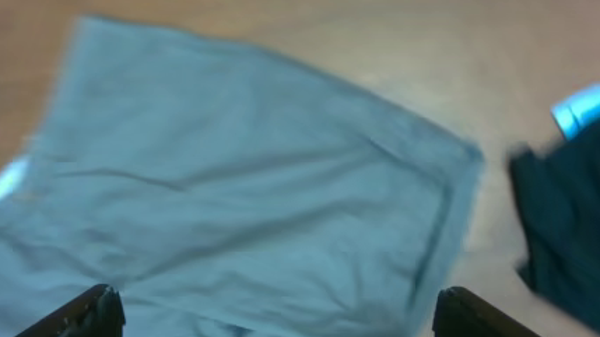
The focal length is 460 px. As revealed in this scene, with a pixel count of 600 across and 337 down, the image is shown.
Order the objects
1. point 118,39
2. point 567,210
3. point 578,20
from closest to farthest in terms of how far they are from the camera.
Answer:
point 567,210, point 578,20, point 118,39

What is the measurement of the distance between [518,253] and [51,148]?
0.546 meters

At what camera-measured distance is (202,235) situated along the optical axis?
50.4 centimetres

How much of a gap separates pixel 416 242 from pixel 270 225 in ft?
0.497

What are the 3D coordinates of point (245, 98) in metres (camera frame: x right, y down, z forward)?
(-0.065, -0.083, 0.529)

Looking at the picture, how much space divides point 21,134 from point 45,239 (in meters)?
0.145

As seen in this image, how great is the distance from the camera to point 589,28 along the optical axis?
0.483m

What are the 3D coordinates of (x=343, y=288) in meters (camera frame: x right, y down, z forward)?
(0.043, 0.121, 0.470)

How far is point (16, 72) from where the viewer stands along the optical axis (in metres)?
0.589

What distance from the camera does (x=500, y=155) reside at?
47.3 cm

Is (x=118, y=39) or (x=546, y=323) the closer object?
(x=546, y=323)

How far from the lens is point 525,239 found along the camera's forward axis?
0.454 m

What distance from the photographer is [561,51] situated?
0.483m

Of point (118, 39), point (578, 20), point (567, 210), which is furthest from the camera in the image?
point (118, 39)

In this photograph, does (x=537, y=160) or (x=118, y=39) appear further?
(x=118, y=39)

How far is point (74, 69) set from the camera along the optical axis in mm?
575

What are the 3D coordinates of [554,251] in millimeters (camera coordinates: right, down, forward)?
(233, 75, 432)

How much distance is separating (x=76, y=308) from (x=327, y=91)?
1.495 ft

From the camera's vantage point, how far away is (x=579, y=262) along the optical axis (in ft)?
1.390

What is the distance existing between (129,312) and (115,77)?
0.286 m

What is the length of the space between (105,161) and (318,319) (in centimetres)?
30.9

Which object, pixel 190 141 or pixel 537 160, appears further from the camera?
pixel 190 141

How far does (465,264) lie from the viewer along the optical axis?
1.500ft
